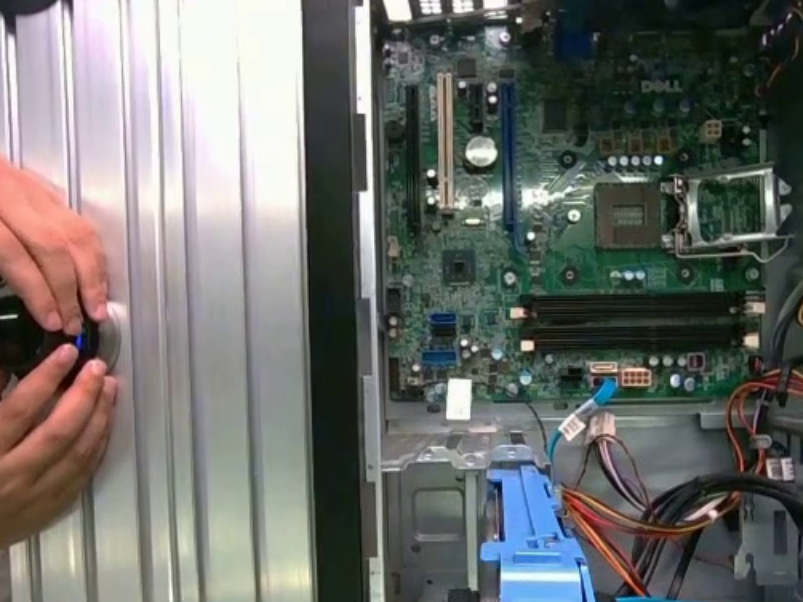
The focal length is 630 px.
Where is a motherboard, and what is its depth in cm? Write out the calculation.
Position in the image: (543, 160)
Edge pixels: (572, 46), (575, 395)
Size in pixels = √((575 - 572)² + (395 - 46)²) = 349 px
Real size ≈ 22.4 cm
Depth = focal length × real size / size in pixels = 630 × 22.4 / 349 = 40.4 cm
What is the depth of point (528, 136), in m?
0.406
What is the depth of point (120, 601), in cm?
43.6
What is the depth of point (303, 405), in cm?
43.3
